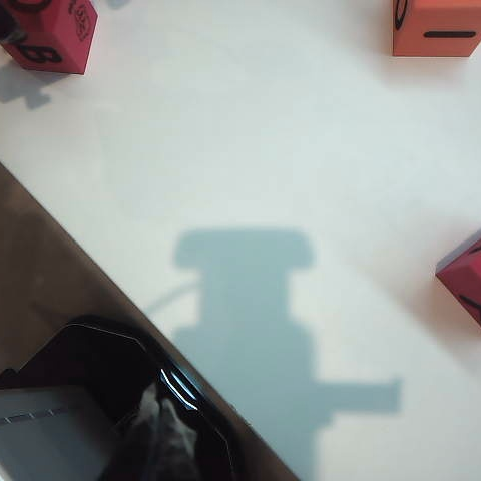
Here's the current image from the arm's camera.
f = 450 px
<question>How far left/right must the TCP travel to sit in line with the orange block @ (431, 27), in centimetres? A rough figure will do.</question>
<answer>15 cm to the right, roughly.</answer>
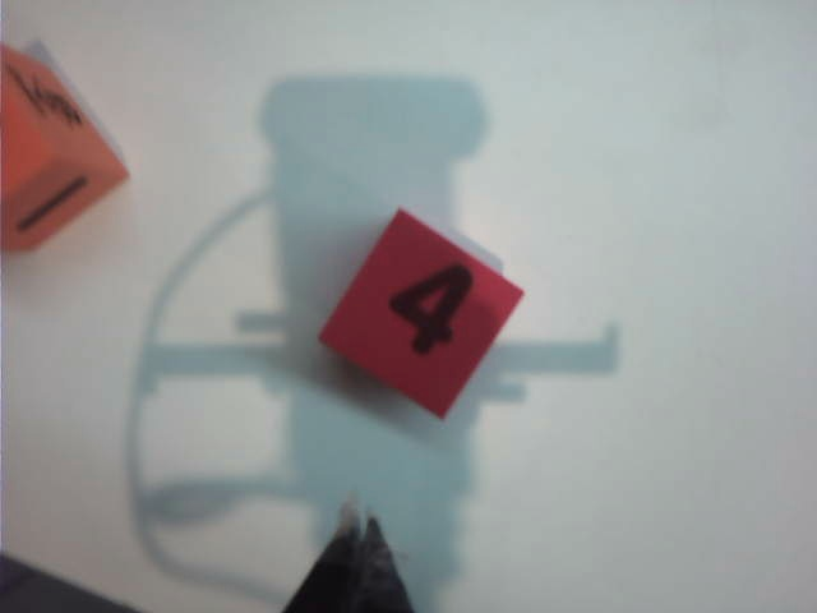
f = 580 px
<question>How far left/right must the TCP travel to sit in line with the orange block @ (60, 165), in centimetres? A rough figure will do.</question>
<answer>11 cm to the left, roughly.</answer>
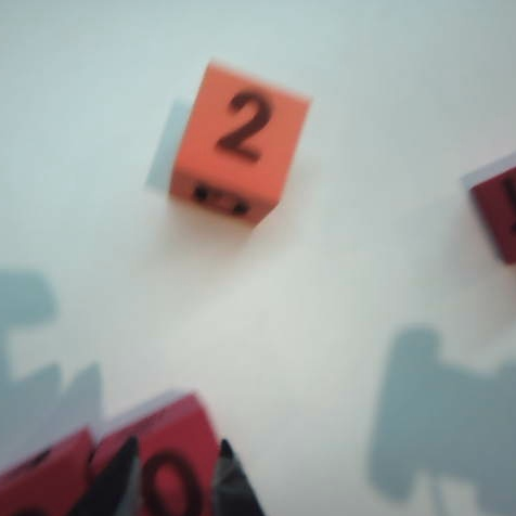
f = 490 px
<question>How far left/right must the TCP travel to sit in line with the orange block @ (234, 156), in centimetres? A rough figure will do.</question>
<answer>1 cm to the right, roughly.</answer>
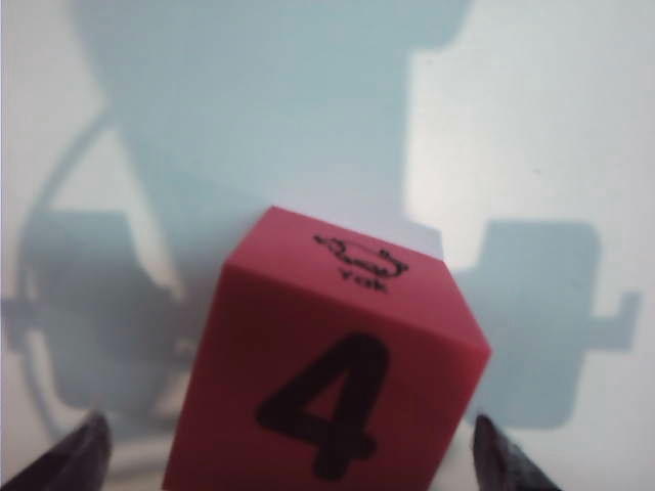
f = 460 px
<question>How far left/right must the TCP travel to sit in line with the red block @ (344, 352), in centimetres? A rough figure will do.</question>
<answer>1 cm to the right, roughly.</answer>
